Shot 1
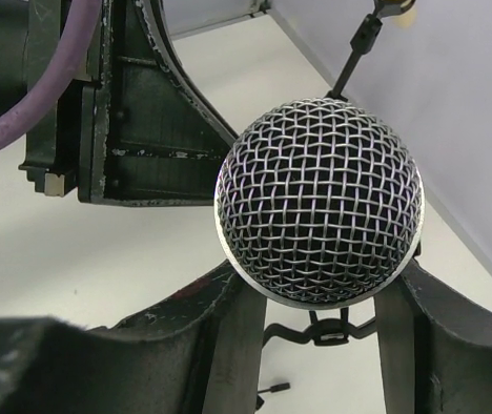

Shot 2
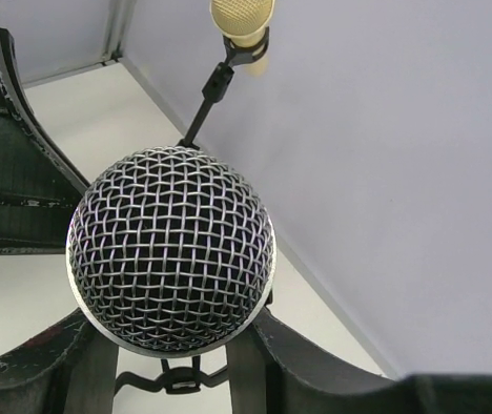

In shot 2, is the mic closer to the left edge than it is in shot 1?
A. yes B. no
A.
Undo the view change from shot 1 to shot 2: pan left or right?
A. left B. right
A.
